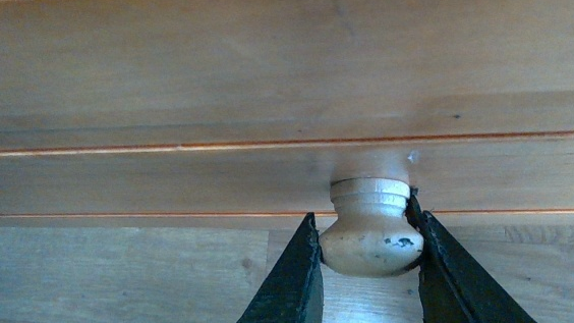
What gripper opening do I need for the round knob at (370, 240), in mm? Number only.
18
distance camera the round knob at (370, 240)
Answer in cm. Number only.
8.4
